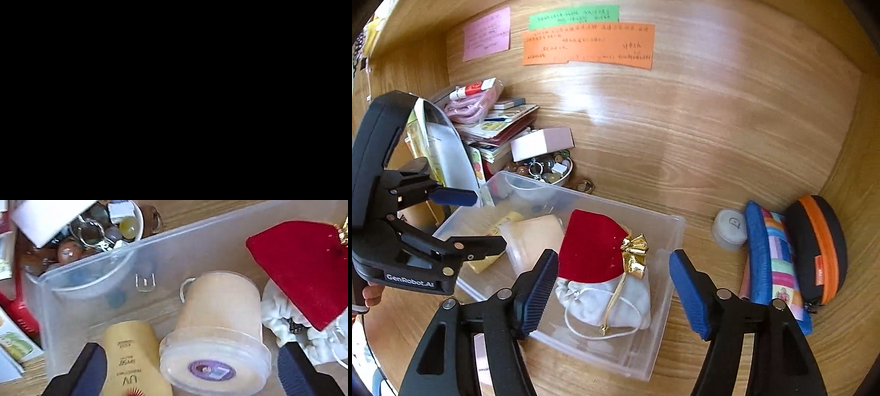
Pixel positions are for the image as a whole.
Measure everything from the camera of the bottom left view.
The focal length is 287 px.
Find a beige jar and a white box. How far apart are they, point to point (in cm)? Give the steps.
Beige jar: pixel (219, 330), depth ≈ 15.0 cm
White box: pixel (63, 200), depth ≈ 17.7 cm
Offset across the image ≈ 13.0 cm
Depth offset = 17.7 - 15.0 = 2.7 cm
Total distance = √(offset across the image² + depth offset²) = √(13.0² + 2.7²) = 13.3 cm
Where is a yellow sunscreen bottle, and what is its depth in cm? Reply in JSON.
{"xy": [138, 391], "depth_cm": 16.9}
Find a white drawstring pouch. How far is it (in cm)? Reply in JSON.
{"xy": [333, 335], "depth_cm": 18.4}
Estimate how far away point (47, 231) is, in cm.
18.5
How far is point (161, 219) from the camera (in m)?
0.299
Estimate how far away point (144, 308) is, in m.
0.239
